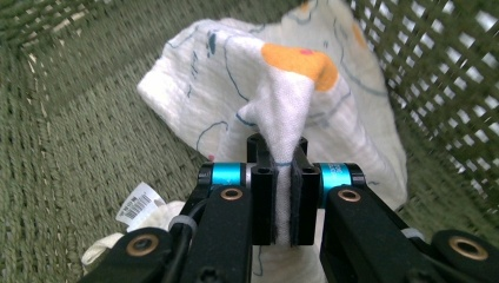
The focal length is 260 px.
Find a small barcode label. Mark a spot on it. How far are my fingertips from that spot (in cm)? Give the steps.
Where the fingertips would meet: pixel (271, 158), depth ≈ 11.4 cm
Small barcode label: pixel (138, 201), depth ≈ 18.2 cm
Ahead = object depth − fingertip depth = 18.2 − 11.4 = 6.8 cm
Right of the fingertips ≈ -8.9 cm
Down from the fingertips ≈ 3.5 cm
Total distance = √(ahead² + right² + down²) = √(6.8² + (-8.9)² + 3.5²) = 11.7 cm
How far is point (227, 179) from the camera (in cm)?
8.3
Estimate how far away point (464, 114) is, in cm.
13.1
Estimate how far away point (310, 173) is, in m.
0.079
